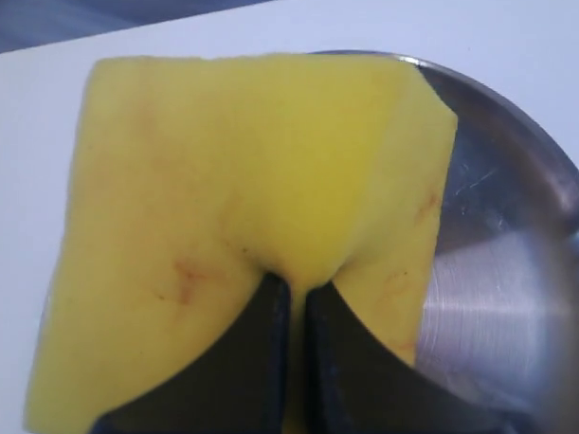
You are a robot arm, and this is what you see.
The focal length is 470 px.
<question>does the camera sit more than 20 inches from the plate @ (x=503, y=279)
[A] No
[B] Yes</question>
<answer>[A]</answer>
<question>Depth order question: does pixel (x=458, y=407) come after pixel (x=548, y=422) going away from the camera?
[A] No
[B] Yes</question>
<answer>[A]</answer>
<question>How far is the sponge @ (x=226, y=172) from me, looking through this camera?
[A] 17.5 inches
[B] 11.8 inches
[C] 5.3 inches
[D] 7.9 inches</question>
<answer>[C]</answer>
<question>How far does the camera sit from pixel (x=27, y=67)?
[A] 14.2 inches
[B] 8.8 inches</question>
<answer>[A]</answer>
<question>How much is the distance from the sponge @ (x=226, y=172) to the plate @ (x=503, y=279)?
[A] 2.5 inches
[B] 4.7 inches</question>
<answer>[B]</answer>
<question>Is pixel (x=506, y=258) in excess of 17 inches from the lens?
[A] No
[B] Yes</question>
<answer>[A]</answer>
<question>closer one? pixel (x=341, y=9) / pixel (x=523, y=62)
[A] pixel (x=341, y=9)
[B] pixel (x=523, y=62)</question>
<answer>[B]</answer>
